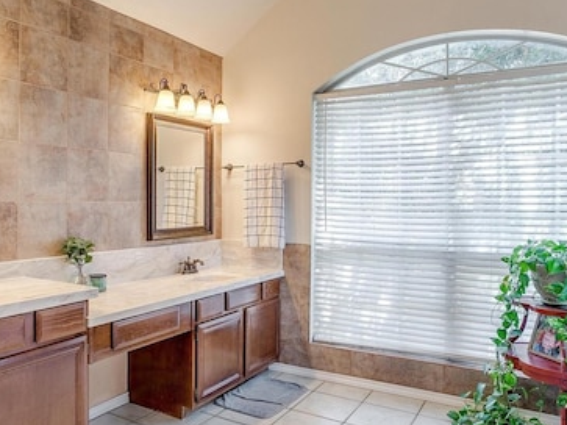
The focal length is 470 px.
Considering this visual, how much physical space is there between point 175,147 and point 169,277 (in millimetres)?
986

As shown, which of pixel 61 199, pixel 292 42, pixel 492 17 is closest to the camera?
pixel 61 199

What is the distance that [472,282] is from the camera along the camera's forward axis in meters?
3.40

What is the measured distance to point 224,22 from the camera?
3.71 metres

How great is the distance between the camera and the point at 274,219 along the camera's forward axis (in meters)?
3.72

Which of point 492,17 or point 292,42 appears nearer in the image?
point 492,17

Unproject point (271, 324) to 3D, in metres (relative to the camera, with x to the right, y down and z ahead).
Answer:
(-0.12, 0.87, 3.74)

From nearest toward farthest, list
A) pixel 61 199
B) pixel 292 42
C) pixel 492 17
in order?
pixel 61 199, pixel 492 17, pixel 292 42

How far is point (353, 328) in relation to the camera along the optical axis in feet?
12.2

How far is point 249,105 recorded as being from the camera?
13.0ft

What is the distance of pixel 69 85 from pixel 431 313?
9.39ft

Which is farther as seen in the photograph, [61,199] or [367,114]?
[367,114]

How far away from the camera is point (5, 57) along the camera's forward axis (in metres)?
2.36

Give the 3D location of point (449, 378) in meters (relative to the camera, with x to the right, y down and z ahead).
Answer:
(1.11, 1.13, 3.43)

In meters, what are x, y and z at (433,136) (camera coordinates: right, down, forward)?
(1.03, -0.53, 3.46)

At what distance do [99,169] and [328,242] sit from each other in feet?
6.03

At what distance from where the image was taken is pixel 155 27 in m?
3.33

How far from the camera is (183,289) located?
292 centimetres

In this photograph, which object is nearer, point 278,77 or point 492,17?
point 492,17

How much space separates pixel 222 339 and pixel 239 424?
1.71 ft

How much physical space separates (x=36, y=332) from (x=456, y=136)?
2.86 m

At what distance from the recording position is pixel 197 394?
9.60 feet

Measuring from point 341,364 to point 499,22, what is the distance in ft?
8.54
